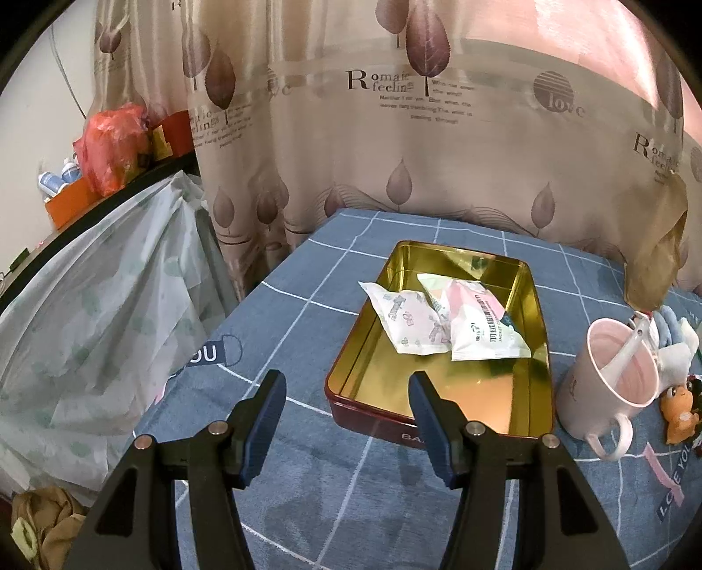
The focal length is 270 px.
Operator: What's the depth to pixel (263, 319) (meters)? Just the number.
Robot: 0.313
Operator: What's the depth to pixel (269, 311) (meters)? Just the number.
Robot: 0.322
Operator: What's the depth to pixel (483, 150) (meters)? Just the number.
Robot: 0.374
Operator: What's the depth to pixel (265, 161) (meters)? Just the number.
Robot: 0.559
Operator: What's the depth to pixel (350, 392) (meters)? Just the number.
Robot: 0.229
Operator: What's the depth to pixel (530, 163) (meters)? Just the number.
Robot: 0.348
Operator: depth from camera for pixel (296, 191)
[meters] Just the number.
Robot: 0.524
